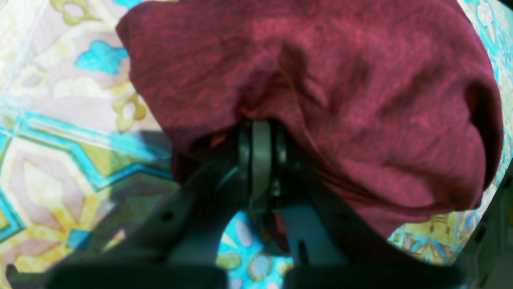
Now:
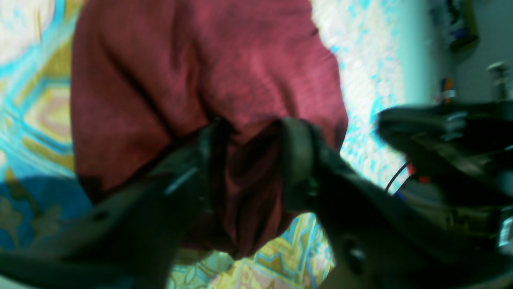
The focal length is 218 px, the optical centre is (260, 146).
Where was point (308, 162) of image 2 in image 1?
moved
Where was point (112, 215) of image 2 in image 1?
on the gripper
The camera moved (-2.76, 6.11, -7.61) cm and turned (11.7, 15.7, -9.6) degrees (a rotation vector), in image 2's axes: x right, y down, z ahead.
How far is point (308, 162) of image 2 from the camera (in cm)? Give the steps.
Same point in image 1: it moved, so can't triangulate
Depth by eye ≈ 8.9 cm
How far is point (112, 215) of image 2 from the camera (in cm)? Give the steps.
Same point in image 1: it moves with the camera, so can't triangulate
Depth by eye ≈ 5.8 cm
